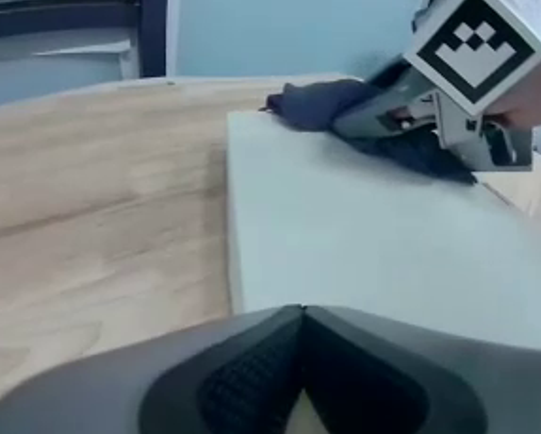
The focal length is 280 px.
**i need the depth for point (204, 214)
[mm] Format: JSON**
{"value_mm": 252}

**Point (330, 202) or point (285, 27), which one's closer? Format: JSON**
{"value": "point (330, 202)"}

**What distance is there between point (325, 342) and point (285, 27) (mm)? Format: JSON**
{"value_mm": 1283}

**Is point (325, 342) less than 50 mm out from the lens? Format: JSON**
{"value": false}

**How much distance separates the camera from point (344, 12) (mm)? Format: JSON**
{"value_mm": 1144}

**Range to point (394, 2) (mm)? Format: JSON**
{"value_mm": 1258}

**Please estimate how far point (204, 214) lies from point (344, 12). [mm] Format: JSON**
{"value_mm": 1403}

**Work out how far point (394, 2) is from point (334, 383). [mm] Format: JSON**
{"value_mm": 1867}

